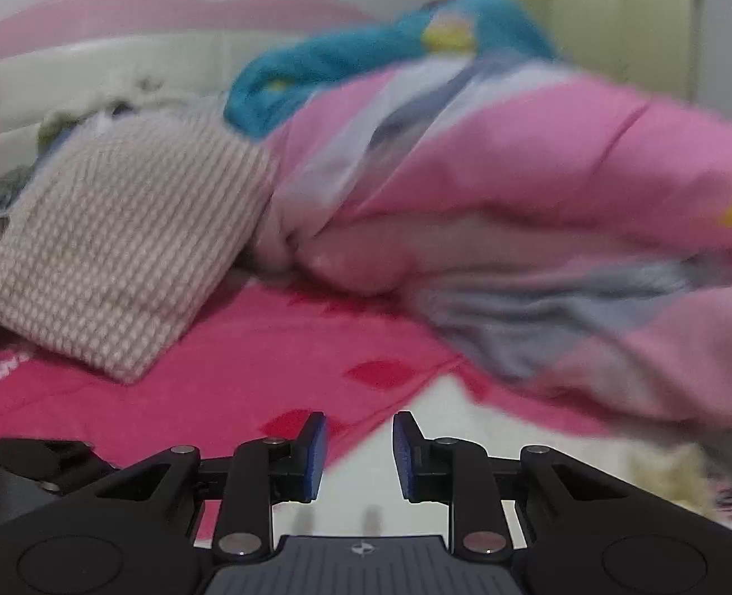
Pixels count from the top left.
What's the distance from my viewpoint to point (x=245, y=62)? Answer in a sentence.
The estimated depth of point (x=245, y=62) from the camera is 106.7 centimeters.
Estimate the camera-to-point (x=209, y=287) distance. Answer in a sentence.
From the viewpoint of this photo, point (x=209, y=287) is 40.6 centimeters away.
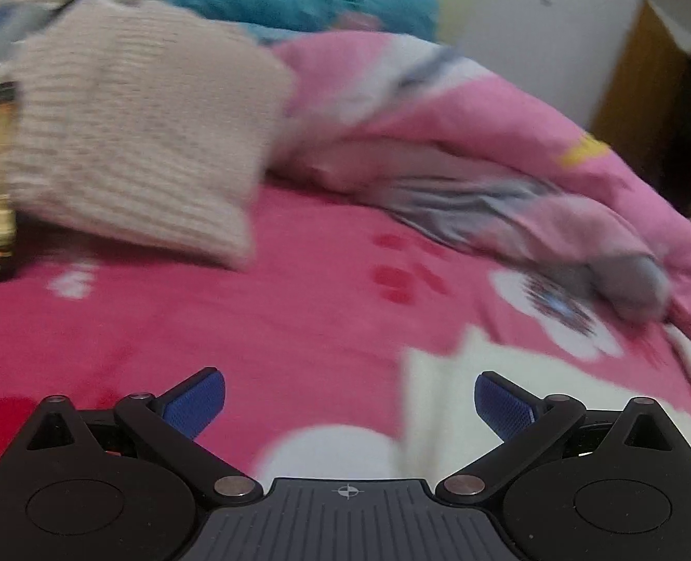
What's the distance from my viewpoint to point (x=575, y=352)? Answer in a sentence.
The estimated depth of point (x=575, y=352) from the camera is 43.6 centimeters.
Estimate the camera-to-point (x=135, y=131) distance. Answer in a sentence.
From the viewpoint of this photo, point (x=135, y=131) is 26.9 centimeters away.
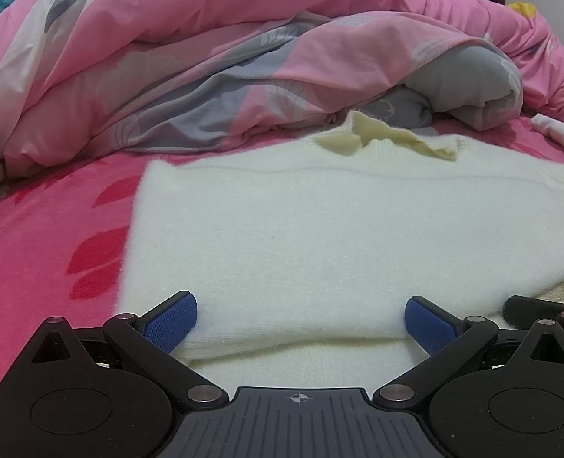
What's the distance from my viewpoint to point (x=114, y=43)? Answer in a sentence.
The estimated depth of point (x=114, y=43) from the camera is 27.1 centimeters.
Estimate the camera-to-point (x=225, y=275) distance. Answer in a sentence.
From the viewpoint of this photo, point (x=225, y=275) is 16.4 centimeters away.
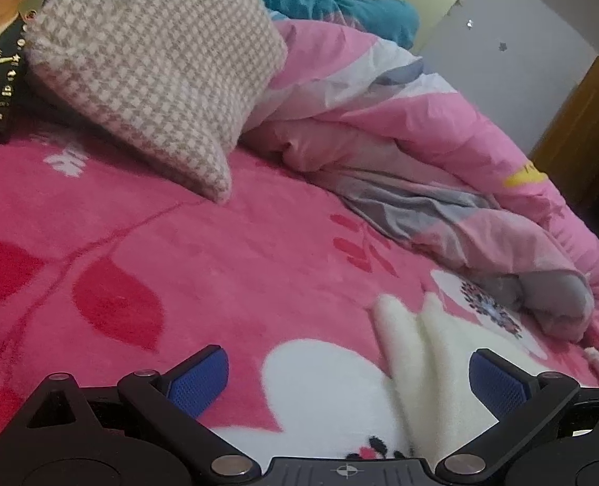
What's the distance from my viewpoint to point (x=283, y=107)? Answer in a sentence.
The estimated depth of point (x=283, y=107) from the camera is 51.4 centimeters.
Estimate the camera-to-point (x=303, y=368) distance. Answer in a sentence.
From the viewpoint of this photo, point (x=303, y=368) is 19.6 centimeters away.
